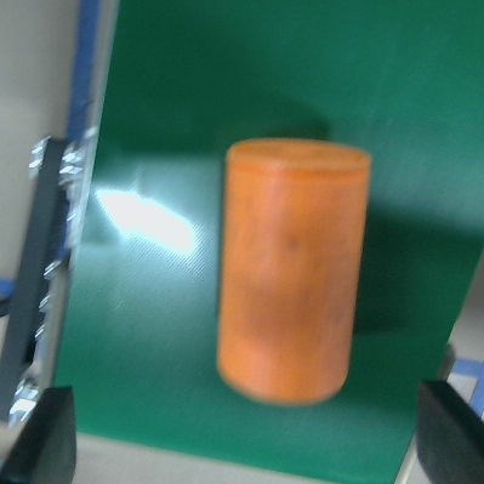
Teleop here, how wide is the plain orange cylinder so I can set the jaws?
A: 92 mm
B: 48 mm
B
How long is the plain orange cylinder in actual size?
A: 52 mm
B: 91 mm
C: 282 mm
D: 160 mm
B
